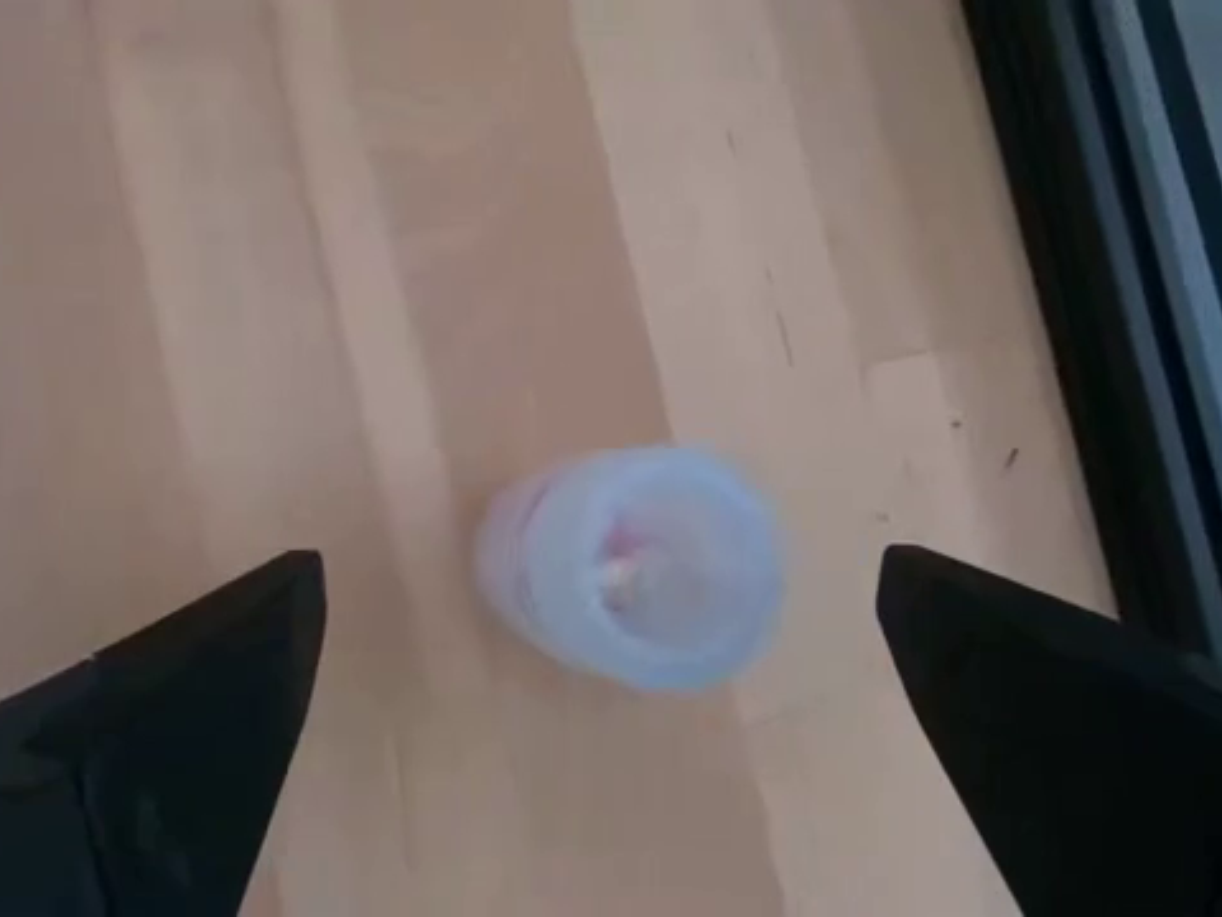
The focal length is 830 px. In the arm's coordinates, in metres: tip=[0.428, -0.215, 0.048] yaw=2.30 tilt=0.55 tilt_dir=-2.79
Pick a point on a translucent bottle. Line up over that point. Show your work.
Translucent bottle: pixel (647, 518)
Going straight down, the gripper lands at: (610, 600)
Offset right in the image ~ 0.005 m
Offset up in the image ~ 0.012 m
Image right, in the arm's axes = (cos(yaw), sin(yaw)) = (cos(2.30), sin(2.30)) = (-0.666, 0.746)
Image up, in the arm's axes = (-sin(yaw), cos(yaw)) = (-0.746, -0.666)
Move = offset right * image right + offset up * image up = 0.005 * (-0.666, 0.746) + 0.012 * (-0.746, -0.666) = (-0.012, -0.004) m
Goal = tip + move = (0.428, -0.215) + (-0.012, -0.004) = (0.416, -0.219) m
Length of the move = sqrt((-0.012)**2 + (-0.004)**2) = 0.013 m
Lined up before moving (within 0.02 m)? 0.013 < 0.02, so yes
